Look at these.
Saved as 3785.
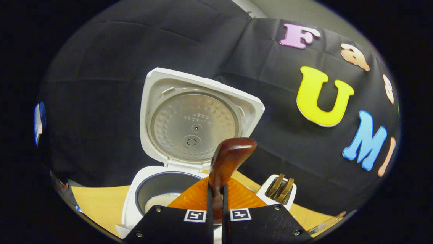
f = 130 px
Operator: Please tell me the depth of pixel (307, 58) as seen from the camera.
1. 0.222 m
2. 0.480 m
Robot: 2.
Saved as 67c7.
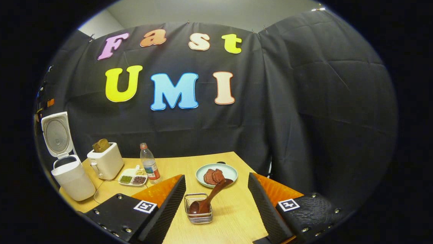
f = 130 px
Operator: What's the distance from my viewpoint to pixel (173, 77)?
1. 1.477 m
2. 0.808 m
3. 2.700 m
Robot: 2.
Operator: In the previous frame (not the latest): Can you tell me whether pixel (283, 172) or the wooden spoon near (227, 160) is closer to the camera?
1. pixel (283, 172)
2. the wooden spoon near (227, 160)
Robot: 2.
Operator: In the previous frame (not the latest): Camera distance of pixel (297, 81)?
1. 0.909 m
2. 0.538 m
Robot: 2.
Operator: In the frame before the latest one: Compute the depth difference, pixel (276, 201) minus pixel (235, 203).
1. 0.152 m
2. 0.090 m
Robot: 1.
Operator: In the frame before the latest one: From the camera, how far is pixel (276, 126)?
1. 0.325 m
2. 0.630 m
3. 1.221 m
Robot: 2.
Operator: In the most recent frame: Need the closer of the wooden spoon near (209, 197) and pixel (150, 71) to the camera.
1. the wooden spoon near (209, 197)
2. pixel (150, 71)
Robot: 1.
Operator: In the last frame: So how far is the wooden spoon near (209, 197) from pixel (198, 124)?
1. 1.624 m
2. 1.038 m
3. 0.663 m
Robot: 3.
